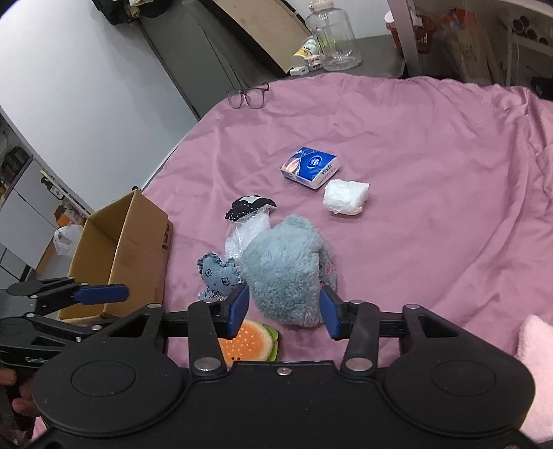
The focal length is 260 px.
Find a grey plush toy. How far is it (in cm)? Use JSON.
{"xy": [286, 269], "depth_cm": 19.1}
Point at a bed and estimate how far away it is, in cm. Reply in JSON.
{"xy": [431, 165], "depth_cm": 27.6}
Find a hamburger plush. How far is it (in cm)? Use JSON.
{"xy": [250, 343], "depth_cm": 21.3}
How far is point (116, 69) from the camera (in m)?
1.03
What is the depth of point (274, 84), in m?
0.55
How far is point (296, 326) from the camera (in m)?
0.23
